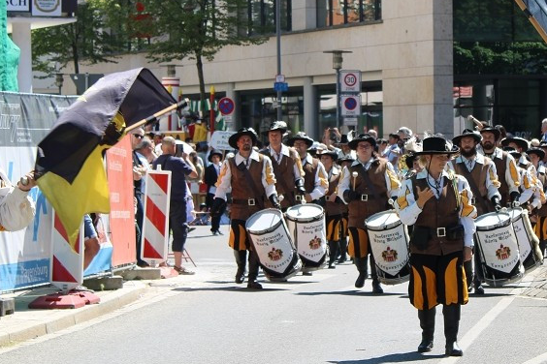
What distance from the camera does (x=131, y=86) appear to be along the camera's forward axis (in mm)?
9244

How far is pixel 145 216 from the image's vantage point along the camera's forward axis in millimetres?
18904

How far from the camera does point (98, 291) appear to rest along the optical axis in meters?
16.8

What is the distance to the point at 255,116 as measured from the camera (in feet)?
182

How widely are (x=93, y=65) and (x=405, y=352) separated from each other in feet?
173

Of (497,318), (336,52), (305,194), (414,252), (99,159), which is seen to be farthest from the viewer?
(336,52)

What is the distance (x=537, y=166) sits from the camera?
70.3 ft

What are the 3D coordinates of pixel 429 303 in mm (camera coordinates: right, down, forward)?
(1283, 1005, 11489)

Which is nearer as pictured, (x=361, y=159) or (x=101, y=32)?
(x=361, y=159)

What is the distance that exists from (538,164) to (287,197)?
5094mm

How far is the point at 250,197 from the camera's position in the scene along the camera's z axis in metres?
17.6

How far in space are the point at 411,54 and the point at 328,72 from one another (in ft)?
16.5

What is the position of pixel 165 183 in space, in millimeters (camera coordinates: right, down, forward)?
(-1453, 19, 18980)

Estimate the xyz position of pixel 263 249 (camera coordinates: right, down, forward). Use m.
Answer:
(-0.12, 0.83, 17.30)

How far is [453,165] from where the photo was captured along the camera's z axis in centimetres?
1593

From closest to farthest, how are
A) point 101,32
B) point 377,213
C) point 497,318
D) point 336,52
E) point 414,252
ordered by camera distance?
point 414,252
point 497,318
point 377,213
point 336,52
point 101,32

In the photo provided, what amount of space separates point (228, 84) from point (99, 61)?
5.18 metres

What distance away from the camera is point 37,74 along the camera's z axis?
5604 centimetres

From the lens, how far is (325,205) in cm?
2099

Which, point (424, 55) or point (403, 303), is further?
point (424, 55)

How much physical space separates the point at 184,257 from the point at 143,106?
1384cm

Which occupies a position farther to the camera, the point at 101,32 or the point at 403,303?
the point at 101,32

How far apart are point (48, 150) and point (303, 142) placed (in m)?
11.7
